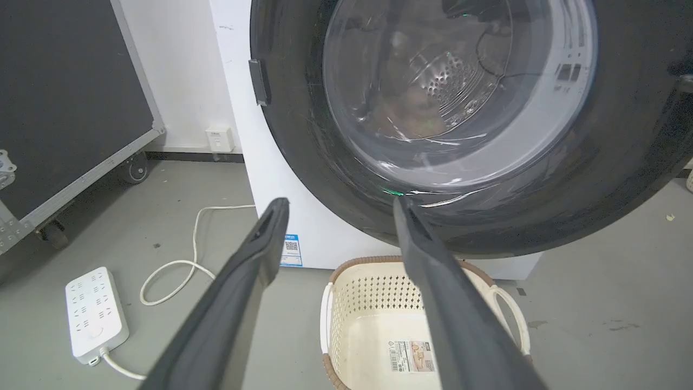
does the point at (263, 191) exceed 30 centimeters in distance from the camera Yep.
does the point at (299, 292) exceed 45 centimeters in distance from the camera Yep.
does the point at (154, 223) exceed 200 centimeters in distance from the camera Nope.
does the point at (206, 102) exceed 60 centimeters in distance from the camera Yep.
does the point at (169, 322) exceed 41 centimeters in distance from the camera Yep.
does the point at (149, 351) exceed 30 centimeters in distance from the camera Yep.
